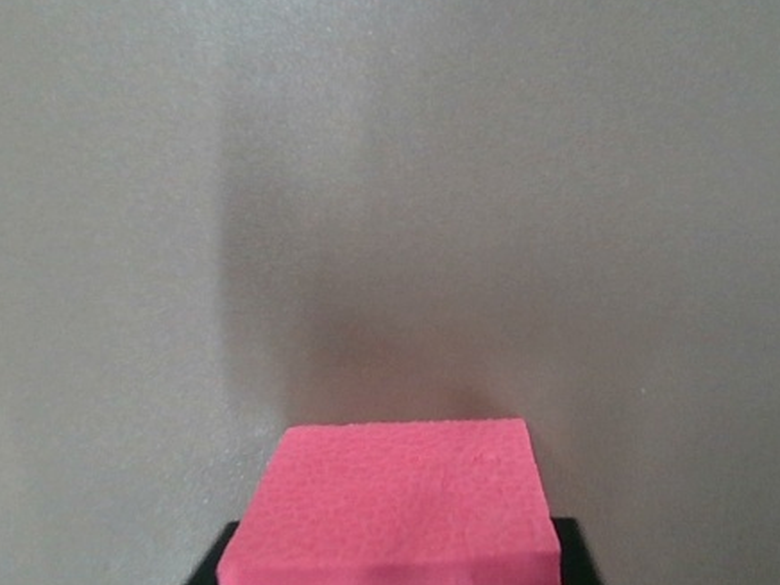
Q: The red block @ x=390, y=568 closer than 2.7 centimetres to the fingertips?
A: no
